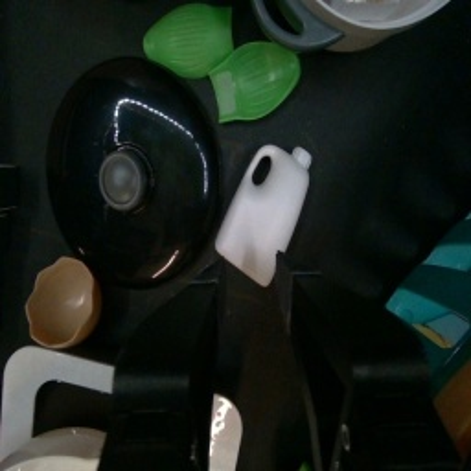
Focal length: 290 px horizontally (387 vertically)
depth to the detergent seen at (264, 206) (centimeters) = 18.0
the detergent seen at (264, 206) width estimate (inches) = 1.6
